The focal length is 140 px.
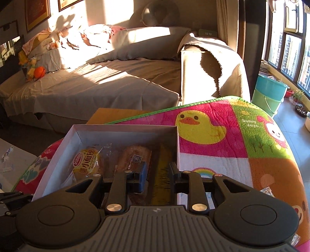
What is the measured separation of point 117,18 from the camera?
1.077 meters

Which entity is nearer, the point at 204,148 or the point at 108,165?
the point at 108,165

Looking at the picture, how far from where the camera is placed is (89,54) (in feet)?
3.728

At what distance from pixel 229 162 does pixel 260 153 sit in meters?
0.081

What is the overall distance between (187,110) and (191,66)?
0.251 m

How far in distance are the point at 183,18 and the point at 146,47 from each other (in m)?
0.421

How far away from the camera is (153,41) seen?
0.984 m

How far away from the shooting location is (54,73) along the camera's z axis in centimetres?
116.3

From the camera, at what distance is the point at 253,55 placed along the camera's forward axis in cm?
80.5

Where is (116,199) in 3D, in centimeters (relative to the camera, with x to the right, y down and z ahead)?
(-2.0, 3.3, 6.3)

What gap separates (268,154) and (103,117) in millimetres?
421

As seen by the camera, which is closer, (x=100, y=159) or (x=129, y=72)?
(x=100, y=159)

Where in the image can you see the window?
[286, 44]

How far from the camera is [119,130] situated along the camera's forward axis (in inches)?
9.52

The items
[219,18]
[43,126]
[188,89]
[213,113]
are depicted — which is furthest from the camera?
[43,126]

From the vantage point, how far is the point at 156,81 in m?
0.708

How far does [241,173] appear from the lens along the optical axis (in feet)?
0.732

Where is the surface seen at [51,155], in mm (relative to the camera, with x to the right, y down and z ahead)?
(-244, 56, 269)
